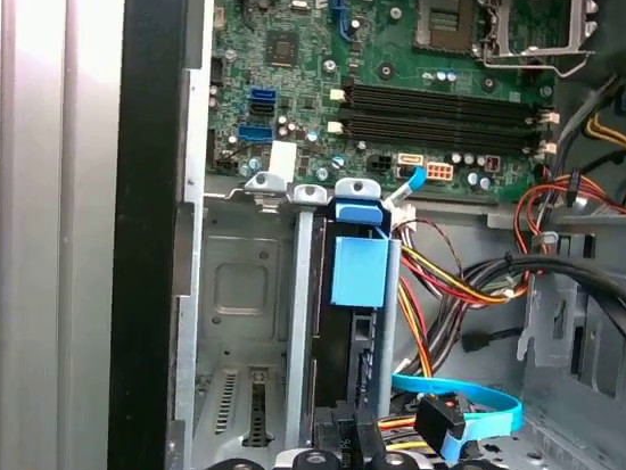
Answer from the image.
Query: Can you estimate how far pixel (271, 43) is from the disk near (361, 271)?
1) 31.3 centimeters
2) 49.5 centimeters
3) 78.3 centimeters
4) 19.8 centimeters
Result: 4)
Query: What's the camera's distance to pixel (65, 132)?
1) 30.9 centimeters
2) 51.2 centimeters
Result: 1)
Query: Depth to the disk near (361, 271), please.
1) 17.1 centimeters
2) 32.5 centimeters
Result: 1)
